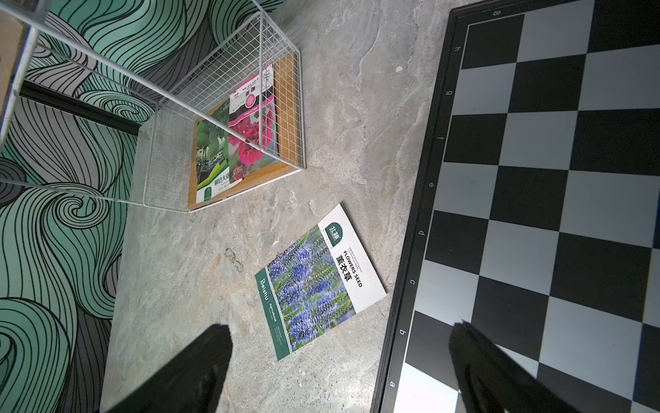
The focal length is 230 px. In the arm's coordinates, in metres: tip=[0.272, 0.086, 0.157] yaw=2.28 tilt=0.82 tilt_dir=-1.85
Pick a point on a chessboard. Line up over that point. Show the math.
Chessboard: at (530, 255)
Going straight down, the gripper lands at: (408, 293)
Gap right in the picture ≈ 0.085 m
Gap up in the picture ≈ 0.031 m
Picture right, in the arm's axes = (cos(yaw), sin(yaw)) = (cos(2.28), sin(2.28)) = (-0.651, 0.759)
Picture up, in the arm's axes = (-sin(yaw), cos(yaw)) = (-0.759, -0.651)
Move = gap right × picture right + gap up × picture up = 0.085 × (-0.651, 0.759) + 0.031 × (-0.759, -0.651) = (-0.079, 0.044) m
New position = tip + move = (0.272, 0.086) + (-0.079, 0.044) = (0.193, 0.130) m
Distance to move = √((-0.079)² + 0.044²) = 0.090 m
Lined up already (within 0.02 m)? 0.090 ≥ 0.02, so no
